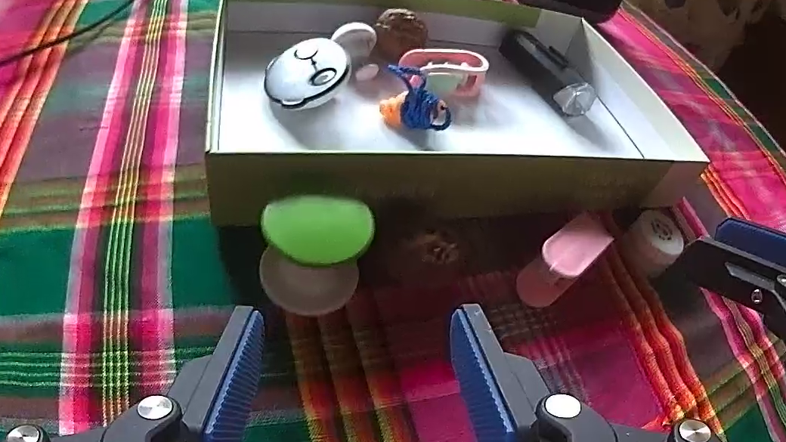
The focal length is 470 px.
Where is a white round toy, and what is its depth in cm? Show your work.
Pixel: (308, 73)
Edge pixels: (269, 98), (346, 51)
Span in the image = √((346 − 269)² + (98 − 51)²) = 90 px
Real span ≈ 4.2 cm
Depth = focal length × real span / span in the image = 470 × 4.2 / 90 = 21.9 cm
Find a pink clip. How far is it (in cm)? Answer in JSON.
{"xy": [565, 263], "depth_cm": 14.9}
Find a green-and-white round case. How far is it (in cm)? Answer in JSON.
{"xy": [316, 259], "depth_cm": 12.6}
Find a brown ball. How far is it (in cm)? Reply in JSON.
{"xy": [400, 28], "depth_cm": 23.8}
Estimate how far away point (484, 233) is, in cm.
18.3
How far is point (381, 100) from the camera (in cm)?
22.9
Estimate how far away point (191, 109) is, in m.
0.20
